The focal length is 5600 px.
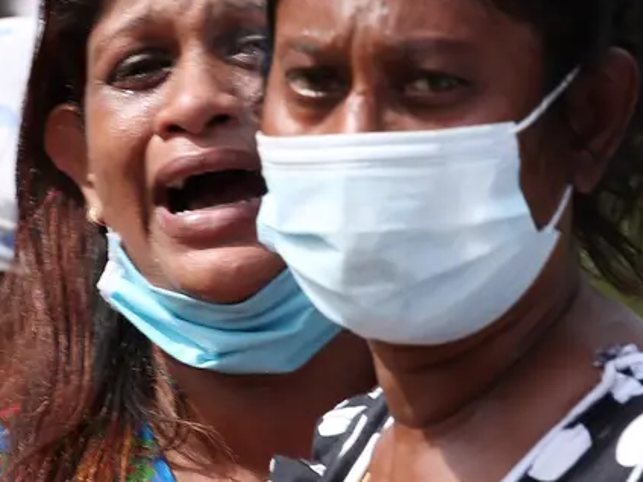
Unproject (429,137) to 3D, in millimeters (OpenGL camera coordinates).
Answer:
(87, 83, -4495)

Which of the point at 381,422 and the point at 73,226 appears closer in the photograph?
the point at 381,422

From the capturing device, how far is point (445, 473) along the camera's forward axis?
181 inches

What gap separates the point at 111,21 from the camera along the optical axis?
5792 mm

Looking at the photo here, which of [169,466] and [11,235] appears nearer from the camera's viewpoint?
[169,466]

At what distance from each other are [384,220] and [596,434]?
0.91ft

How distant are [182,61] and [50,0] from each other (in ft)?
1.06

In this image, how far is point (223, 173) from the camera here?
5612 mm

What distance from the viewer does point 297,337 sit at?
18.4ft

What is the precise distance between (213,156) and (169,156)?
6cm

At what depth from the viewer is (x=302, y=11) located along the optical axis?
4.66 m

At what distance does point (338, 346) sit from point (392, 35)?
1.32 metres

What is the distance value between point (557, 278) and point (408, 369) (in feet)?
0.50

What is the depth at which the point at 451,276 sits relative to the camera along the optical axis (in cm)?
457

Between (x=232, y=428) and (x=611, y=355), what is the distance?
1.25m

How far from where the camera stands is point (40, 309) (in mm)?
5968

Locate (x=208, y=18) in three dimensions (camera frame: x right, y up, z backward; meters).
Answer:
(-0.11, 0.22, -5.65)

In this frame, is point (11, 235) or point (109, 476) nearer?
point (109, 476)

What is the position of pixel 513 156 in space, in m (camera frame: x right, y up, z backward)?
(0.16, 0.07, -4.53)

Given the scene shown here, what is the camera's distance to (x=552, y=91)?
4.58 meters

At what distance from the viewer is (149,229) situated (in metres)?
5.66
